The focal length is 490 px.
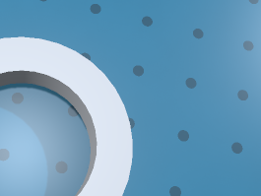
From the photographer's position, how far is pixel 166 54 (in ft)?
0.978

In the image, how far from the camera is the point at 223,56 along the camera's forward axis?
30.6 cm

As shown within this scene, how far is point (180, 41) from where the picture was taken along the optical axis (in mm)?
302

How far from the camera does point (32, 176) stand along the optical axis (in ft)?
0.867

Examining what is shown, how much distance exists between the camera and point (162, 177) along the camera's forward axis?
0.279 m

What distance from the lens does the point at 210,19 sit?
31.0 centimetres
